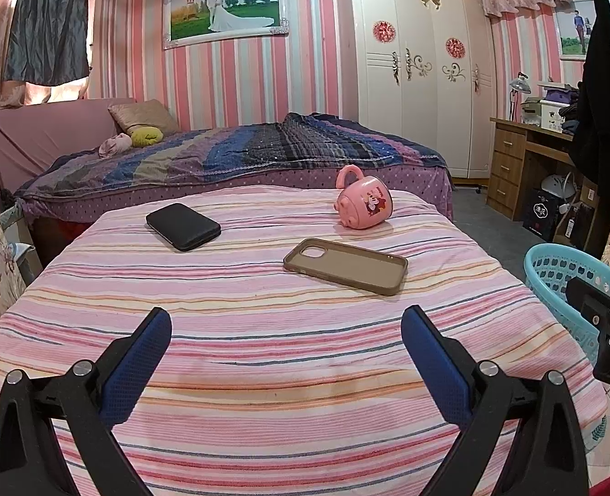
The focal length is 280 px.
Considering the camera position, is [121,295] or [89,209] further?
[89,209]

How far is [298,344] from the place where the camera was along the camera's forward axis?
242 mm

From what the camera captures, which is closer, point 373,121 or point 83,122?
point 83,122

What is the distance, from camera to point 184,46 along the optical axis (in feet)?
7.146

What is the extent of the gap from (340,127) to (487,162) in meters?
1.754

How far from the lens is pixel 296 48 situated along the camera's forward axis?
234.0 centimetres

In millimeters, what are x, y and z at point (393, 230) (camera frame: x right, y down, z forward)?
(141, -26, 431)

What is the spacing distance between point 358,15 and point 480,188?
194.4cm

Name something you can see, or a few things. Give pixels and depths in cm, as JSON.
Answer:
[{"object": "black case", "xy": [183, 226], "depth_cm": 42.8}, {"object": "tan phone case", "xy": [346, 266], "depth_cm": 34.9}, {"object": "tipped pink mug", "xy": [363, 209], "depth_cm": 41.6}, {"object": "striped bedspread", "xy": [285, 351], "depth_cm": 23.3}]

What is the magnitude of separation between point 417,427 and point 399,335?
9.8cm

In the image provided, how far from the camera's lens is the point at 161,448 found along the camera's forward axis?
0.459 feet

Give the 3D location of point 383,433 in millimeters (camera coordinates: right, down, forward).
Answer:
(57, 129, 159)

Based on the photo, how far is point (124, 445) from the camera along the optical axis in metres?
0.133

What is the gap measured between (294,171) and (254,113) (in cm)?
205.8

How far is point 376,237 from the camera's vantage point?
0.417 metres

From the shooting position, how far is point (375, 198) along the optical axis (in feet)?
1.368

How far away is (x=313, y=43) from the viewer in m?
2.327
